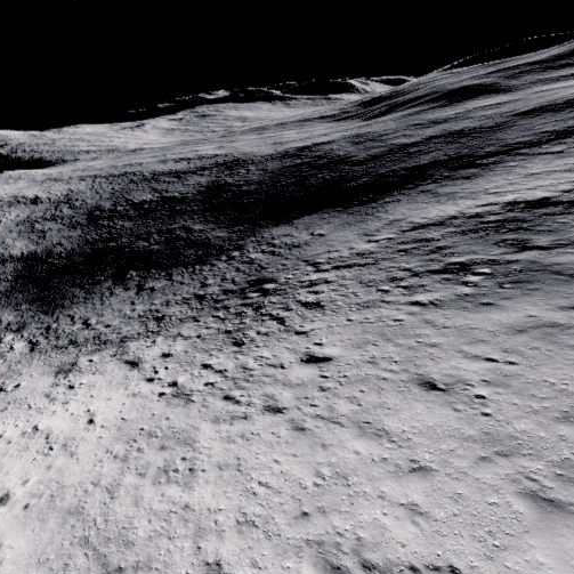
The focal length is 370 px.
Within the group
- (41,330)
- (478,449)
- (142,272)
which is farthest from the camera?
(142,272)

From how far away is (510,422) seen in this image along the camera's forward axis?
30.3ft

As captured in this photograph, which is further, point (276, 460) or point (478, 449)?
point (276, 460)

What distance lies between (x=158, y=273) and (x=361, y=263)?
2447 cm

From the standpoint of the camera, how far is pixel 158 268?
41.1 metres

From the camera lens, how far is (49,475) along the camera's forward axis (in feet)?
41.3

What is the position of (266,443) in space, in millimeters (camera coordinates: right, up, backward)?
(-611, -4518, -11081)

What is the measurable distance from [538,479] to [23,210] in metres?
85.0

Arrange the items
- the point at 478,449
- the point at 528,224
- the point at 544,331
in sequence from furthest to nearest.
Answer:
1. the point at 528,224
2. the point at 544,331
3. the point at 478,449

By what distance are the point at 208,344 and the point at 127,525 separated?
11.5 metres

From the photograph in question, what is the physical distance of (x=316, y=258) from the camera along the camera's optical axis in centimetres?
2908

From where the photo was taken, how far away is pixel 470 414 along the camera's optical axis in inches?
387

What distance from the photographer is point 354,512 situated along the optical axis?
8.14 meters

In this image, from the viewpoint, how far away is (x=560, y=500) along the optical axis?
23.7 feet

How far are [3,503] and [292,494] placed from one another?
937cm

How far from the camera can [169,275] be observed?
38437mm

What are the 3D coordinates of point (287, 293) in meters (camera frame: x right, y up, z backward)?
(-0.02, -0.38, -24.23)

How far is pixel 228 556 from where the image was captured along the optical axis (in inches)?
313

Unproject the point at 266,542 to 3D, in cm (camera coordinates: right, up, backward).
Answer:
(-43, -525, -803)

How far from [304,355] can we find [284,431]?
15.3ft

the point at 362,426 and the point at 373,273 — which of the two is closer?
the point at 362,426

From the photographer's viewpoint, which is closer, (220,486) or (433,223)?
(220,486)

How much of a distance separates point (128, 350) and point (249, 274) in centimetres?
1148
